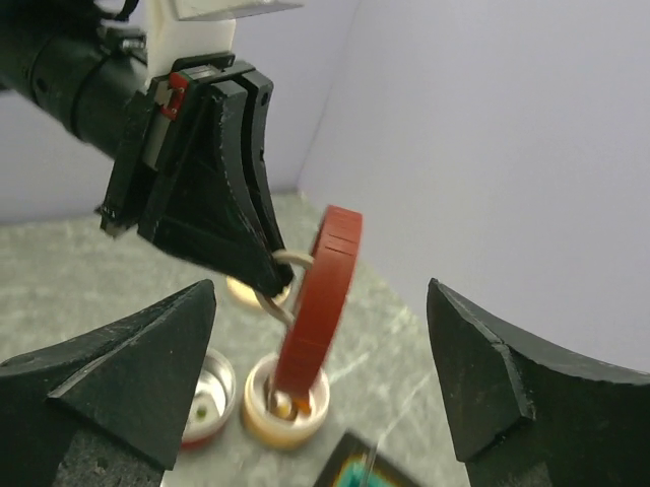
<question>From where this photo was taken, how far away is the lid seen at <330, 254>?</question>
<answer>7.8 inches</answer>
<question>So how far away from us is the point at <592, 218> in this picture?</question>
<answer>22.4 inches</answer>
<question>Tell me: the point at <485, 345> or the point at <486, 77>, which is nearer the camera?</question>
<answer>The point at <485, 345></answer>
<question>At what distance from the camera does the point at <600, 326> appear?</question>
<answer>22.9 inches</answer>
